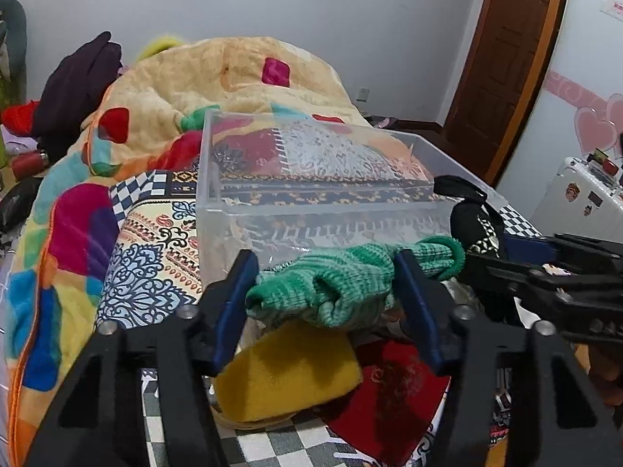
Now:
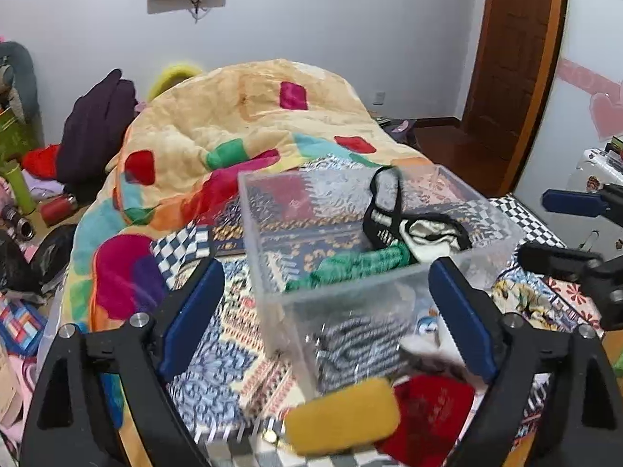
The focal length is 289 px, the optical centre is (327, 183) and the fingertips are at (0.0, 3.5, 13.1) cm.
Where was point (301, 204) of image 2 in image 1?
[269, 163]
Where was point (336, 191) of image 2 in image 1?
[307, 154]
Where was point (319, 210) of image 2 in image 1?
[288, 169]
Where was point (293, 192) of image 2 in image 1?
[263, 151]
